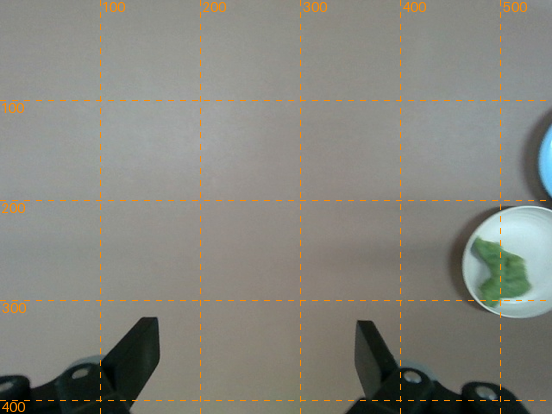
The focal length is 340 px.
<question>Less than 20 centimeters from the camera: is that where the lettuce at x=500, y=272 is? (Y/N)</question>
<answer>N</answer>
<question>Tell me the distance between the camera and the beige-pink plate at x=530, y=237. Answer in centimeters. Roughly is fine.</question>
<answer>58</answer>
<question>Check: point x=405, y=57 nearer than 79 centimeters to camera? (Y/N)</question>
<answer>Y</answer>
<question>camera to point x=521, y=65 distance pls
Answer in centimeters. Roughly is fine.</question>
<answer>54</answer>
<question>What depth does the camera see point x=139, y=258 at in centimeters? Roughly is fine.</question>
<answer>61</answer>
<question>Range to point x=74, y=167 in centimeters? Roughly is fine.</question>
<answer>59</answer>
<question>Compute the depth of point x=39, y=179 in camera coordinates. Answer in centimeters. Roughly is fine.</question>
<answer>60</answer>
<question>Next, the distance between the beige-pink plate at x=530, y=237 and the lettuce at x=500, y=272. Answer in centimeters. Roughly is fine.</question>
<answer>8</answer>
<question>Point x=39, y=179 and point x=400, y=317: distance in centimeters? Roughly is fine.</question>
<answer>70</answer>
